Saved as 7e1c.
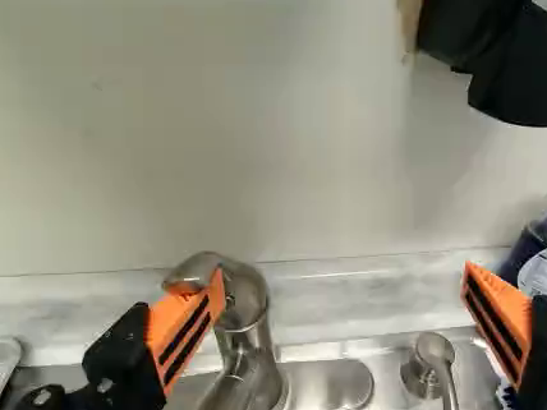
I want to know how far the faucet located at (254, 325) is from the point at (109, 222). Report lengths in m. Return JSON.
{"result_m": 0.189}
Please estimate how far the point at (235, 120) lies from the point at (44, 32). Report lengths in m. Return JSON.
{"result_m": 0.136}
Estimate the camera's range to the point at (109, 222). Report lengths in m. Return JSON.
{"result_m": 0.342}
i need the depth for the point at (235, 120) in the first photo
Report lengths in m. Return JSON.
{"result_m": 0.273}
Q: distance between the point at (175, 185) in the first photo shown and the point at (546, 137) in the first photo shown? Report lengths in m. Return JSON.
{"result_m": 0.377}
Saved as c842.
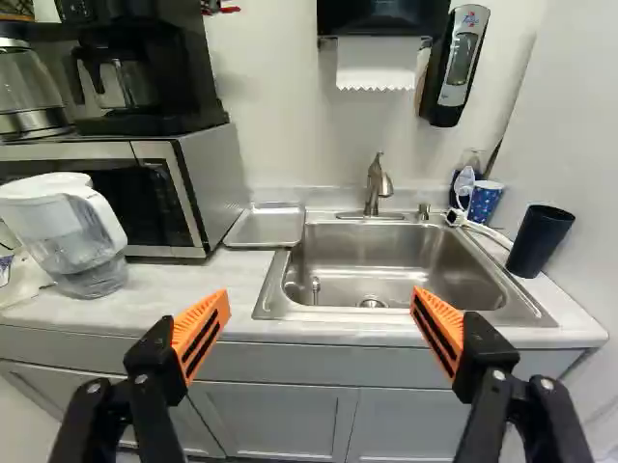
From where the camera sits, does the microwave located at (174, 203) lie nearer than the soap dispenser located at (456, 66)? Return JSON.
{"result": true}
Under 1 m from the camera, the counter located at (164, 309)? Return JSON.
{"result": true}
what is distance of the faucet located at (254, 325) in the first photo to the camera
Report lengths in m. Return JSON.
{"result_m": 0.249}
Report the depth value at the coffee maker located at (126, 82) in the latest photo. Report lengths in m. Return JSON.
{"result_m": 0.535}
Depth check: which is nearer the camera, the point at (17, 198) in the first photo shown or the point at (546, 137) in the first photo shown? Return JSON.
{"result": "point at (546, 137) in the first photo shown"}
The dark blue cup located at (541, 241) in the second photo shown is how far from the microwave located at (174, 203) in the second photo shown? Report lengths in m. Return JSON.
{"result_m": 0.853}
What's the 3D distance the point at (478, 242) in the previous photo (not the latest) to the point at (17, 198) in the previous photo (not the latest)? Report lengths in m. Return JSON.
{"result_m": 0.500}
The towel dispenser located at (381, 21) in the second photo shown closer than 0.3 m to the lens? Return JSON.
{"result": false}
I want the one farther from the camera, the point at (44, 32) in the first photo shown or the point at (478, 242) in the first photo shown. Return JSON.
{"result": "point at (478, 242) in the first photo shown"}
